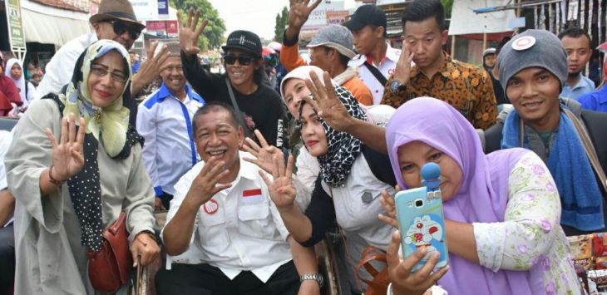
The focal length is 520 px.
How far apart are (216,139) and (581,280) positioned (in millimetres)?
1955

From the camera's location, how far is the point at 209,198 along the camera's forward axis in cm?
258

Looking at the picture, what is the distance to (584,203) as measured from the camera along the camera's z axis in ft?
7.69

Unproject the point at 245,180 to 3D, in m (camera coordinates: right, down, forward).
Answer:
(-0.34, 0.20, 3.03)

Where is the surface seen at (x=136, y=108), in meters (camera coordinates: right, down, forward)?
(-1.54, -0.36, 4.77)

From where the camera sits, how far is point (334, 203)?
8.71 ft

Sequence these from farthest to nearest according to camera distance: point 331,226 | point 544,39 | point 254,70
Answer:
point 254,70
point 331,226
point 544,39

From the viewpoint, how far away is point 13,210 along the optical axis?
2842mm

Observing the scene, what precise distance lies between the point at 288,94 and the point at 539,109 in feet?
4.58

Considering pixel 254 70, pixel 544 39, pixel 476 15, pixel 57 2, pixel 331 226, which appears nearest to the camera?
pixel 544 39

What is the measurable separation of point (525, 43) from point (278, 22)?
60619mm

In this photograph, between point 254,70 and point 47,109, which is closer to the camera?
point 47,109

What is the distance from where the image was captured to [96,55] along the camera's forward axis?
9.22ft

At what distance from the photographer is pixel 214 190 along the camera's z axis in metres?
2.56

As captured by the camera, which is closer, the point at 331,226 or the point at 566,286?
the point at 566,286

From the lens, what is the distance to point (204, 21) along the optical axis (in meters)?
3.84

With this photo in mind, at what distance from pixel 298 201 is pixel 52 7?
17178 mm

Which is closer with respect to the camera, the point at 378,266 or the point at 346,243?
the point at 378,266

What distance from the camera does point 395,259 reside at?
165cm

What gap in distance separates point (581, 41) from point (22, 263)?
4.70 m

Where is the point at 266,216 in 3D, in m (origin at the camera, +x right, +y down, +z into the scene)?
(-0.21, 0.39, 2.94)

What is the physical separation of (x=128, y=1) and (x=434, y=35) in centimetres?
255

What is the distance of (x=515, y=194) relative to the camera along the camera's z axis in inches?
72.5
